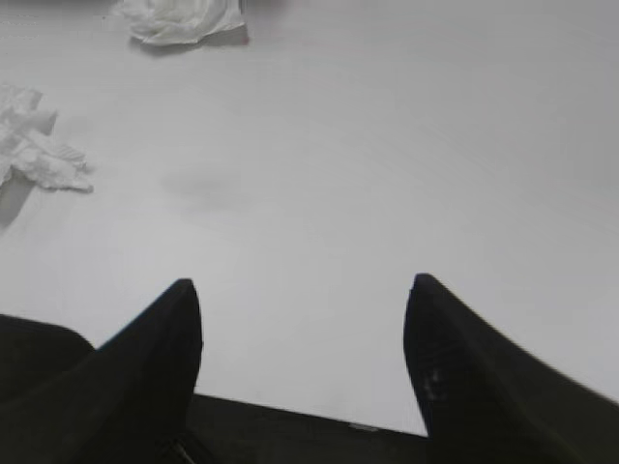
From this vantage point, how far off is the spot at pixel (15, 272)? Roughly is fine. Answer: 315 mm.
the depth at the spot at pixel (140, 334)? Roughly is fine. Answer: 90 mm.
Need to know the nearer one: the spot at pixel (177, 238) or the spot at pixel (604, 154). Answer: The spot at pixel (177, 238).
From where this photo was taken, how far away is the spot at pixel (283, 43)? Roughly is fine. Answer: 405 mm.
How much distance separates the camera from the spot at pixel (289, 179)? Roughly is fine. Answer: 356 mm.
